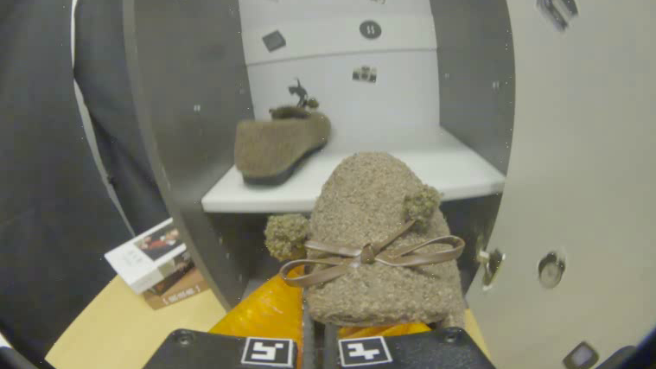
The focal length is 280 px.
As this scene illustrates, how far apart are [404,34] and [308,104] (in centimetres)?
23.4

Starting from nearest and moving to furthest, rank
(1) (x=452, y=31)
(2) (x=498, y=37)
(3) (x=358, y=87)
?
(2) (x=498, y=37)
(1) (x=452, y=31)
(3) (x=358, y=87)

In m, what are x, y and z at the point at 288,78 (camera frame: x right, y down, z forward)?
(-0.072, -0.225, 0.486)

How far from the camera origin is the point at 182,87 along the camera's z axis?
10.69 inches

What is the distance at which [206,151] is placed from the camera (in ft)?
1.093

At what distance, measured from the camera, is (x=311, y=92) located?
0.497 metres

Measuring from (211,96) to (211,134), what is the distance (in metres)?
0.061

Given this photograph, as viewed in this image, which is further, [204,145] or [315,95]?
[315,95]

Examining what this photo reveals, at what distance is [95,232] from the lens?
724 mm

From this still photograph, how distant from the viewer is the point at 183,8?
0.243 metres

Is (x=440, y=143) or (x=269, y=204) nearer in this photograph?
(x=269, y=204)

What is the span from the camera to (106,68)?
0.667 meters

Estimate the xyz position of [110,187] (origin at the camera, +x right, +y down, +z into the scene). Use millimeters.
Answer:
(-793, 32, 817)

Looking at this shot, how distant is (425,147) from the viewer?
43.4 cm

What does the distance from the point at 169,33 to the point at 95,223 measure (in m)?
0.881

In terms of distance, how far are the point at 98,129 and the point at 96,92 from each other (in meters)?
0.153

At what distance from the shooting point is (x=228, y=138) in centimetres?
40.3

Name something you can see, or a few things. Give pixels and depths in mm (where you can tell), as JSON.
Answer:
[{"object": "wooden floor", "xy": [123, 344]}, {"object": "fuzzy brown shoe", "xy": [375, 244]}, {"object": "white shelf", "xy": [442, 174], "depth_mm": 339}, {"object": "shoe cabinet", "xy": [181, 54], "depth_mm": 260}]
